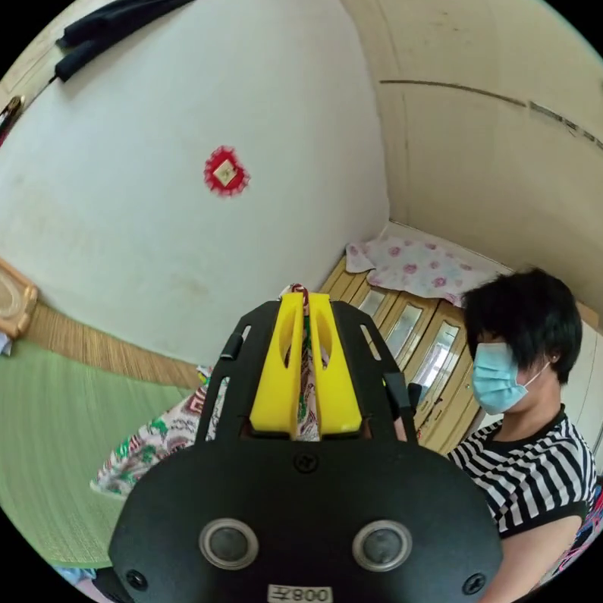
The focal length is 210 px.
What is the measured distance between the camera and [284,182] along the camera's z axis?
1.192 meters

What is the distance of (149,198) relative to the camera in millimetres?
718

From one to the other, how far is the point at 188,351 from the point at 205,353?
0.139 meters

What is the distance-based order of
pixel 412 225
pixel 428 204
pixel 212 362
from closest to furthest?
pixel 212 362 → pixel 428 204 → pixel 412 225

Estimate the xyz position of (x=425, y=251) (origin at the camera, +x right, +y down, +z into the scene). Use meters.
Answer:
(1.223, -0.493, 1.871)

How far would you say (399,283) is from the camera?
5.868 feet

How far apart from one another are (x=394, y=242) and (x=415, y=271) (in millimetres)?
429

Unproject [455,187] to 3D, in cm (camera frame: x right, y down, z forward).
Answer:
(145.1, -107.8, 154.3)

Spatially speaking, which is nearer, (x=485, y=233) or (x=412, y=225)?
(x=485, y=233)

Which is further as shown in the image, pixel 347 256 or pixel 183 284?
pixel 347 256

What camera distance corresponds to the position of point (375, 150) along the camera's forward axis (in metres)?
1.634

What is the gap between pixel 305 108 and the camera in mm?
969

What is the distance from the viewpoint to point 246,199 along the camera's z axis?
1083 millimetres

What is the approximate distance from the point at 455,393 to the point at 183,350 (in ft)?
6.677

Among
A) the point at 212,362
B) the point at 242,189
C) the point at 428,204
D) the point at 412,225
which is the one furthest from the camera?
the point at 412,225

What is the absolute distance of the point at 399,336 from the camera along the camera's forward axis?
5.614 ft

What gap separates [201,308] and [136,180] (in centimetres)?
79.8

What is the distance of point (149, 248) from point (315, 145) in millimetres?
1161

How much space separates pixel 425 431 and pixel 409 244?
1723mm

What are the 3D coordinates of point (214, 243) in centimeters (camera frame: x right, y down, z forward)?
(-47.3, -31.5, 108.4)

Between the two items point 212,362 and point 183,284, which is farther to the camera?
point 212,362

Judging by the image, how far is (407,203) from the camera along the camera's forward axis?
7.024 feet

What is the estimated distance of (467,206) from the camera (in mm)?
1613
